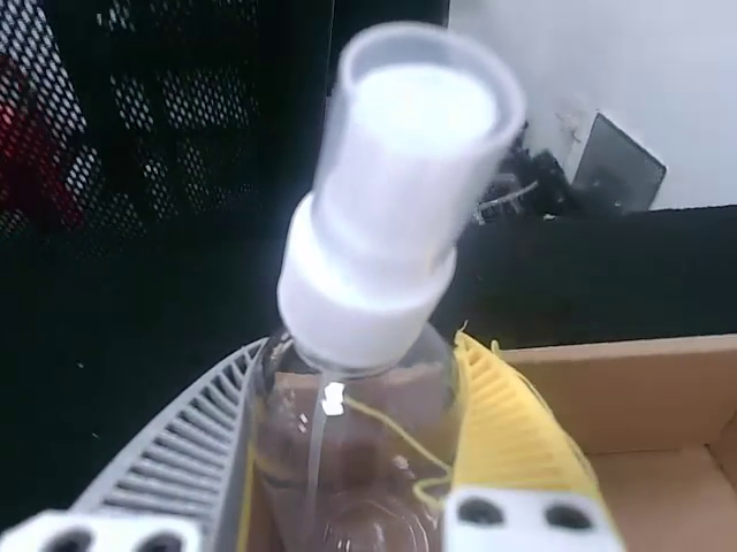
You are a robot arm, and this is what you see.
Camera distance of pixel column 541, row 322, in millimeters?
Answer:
about 240 mm
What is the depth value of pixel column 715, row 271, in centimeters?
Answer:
about 26.1 cm
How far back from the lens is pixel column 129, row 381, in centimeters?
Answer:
about 22.4 cm
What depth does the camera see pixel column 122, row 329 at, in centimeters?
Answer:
about 24.8 cm
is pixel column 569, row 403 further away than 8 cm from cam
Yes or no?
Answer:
yes
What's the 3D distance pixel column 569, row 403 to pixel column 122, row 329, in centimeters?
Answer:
about 19.6 cm
